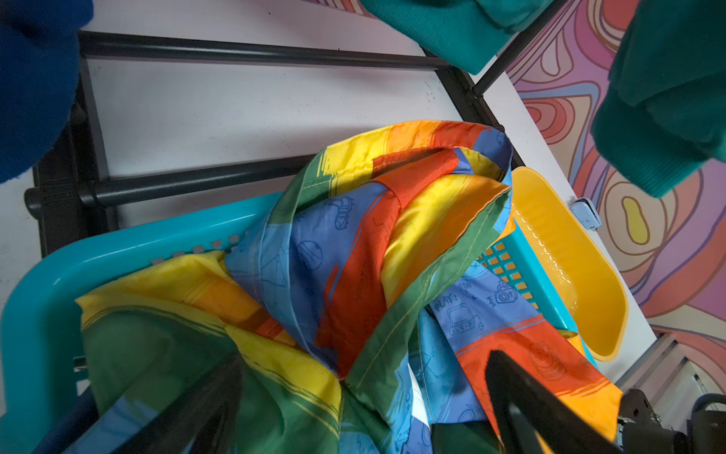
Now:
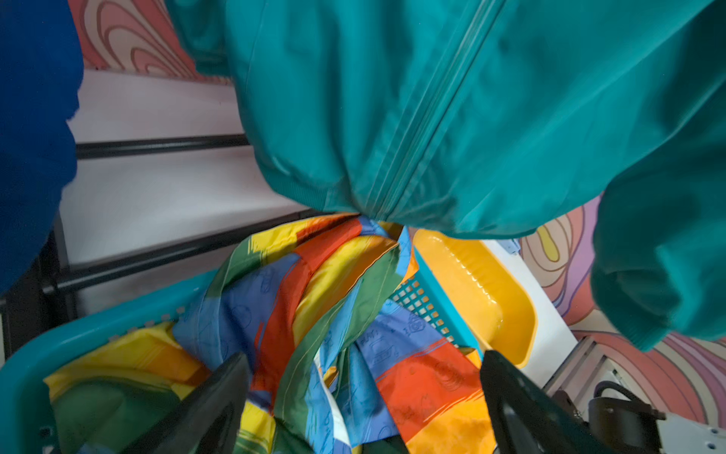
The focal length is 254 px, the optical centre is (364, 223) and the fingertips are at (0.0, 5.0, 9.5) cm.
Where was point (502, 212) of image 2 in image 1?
out of view
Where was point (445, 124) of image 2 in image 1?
out of view
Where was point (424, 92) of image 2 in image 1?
out of view
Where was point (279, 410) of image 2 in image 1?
[357, 377]
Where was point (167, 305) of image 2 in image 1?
[218, 230]
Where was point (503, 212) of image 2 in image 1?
out of view
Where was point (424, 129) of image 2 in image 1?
out of view
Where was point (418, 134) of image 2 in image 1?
out of view
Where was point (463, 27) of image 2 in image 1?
out of view
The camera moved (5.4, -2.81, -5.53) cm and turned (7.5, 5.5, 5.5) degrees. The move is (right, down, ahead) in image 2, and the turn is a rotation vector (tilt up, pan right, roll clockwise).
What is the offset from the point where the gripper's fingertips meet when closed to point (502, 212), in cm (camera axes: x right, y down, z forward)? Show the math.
Same point in image 1: out of view, so can't triangulate
Depth ~ 18.6 cm
Right of the camera = (x - centre x) * depth / focal length = (502 - 364) * 18.6 / 254 = 10.1 cm
Down from the camera = (y - centre y) * depth / focal length = (212 - 223) * 18.6 / 254 = -0.8 cm
From the fingertips = (right, down, depth) - fingertips = (10.1, -0.8, 18.6) - (0.0, 5.0, 9.5) = (10.1, -5.8, 9.1) cm
If I closed now, would that point be between the fingertips? no
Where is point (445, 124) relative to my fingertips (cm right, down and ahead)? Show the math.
Same point in image 1: out of view, so can't triangulate
Depth ~ 15.3 cm
Right of the camera ~ 4.9 cm
Down from the camera ~ -5.6 cm
From the fingertips = (right, down, depth) - fingertips = (4.9, -5.6, 15.3) - (0.0, 5.0, 9.5) = (4.9, -10.6, 5.8) cm
If I closed now, would that point be between the fingertips? no
